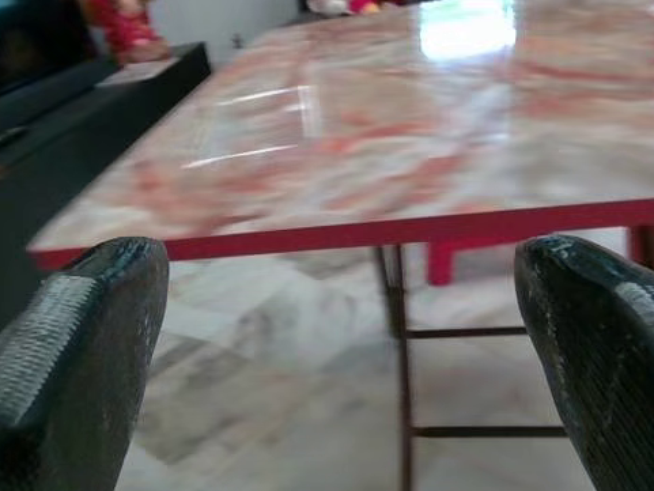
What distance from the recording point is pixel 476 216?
0.34 metres

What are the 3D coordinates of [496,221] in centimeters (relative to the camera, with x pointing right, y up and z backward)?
(10.1, 1.5, -33.5)

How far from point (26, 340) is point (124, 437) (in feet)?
0.09

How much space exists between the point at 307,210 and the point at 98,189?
223mm

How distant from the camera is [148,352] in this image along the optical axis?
95 mm

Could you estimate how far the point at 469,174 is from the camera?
381 mm

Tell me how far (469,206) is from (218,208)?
180 mm

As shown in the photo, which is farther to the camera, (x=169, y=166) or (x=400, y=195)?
(x=169, y=166)

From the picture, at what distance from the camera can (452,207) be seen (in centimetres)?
34.7

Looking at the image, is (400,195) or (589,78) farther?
(589,78)

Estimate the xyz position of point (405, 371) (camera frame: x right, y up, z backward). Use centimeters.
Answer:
(12.4, -20.1, -90.2)

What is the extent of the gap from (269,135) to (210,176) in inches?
3.58

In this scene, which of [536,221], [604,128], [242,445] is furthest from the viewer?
[242,445]

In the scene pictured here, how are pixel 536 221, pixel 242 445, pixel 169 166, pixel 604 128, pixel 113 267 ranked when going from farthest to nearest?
pixel 242 445 > pixel 169 166 > pixel 604 128 > pixel 536 221 > pixel 113 267

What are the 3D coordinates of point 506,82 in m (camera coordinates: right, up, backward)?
(0.175, 0.160, -0.539)

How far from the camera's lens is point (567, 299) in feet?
0.28

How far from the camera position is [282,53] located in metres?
0.87

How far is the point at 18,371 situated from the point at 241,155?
448 mm

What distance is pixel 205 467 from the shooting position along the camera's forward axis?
108.2 centimetres

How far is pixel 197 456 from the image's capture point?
3.637 feet

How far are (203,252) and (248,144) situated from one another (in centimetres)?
17.3

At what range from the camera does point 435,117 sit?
48.7 centimetres
